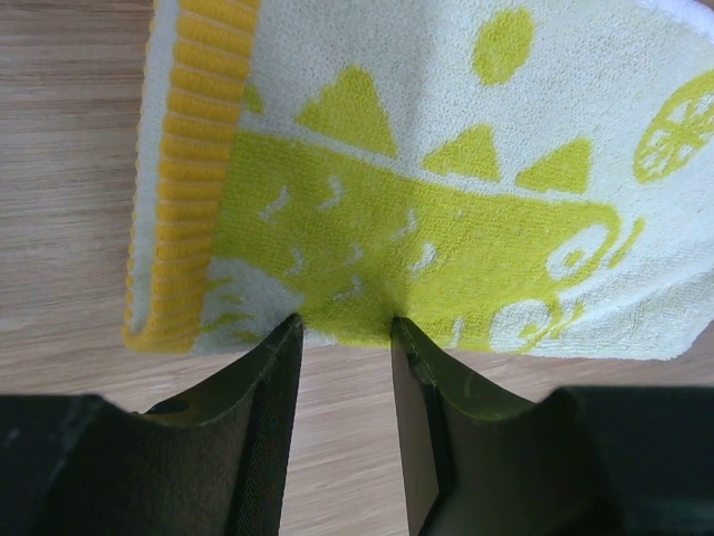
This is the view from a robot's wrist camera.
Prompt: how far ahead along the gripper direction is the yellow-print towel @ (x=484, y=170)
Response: The remaining forward travel before the fingers are even with the yellow-print towel @ (x=484, y=170) is 2.3 centimetres.

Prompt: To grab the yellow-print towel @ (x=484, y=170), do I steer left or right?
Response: The side of the gripper that the yellow-print towel @ (x=484, y=170) is on is the right.

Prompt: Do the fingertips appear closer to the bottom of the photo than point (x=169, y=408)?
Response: No.

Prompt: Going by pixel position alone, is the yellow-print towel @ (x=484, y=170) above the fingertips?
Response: Yes.

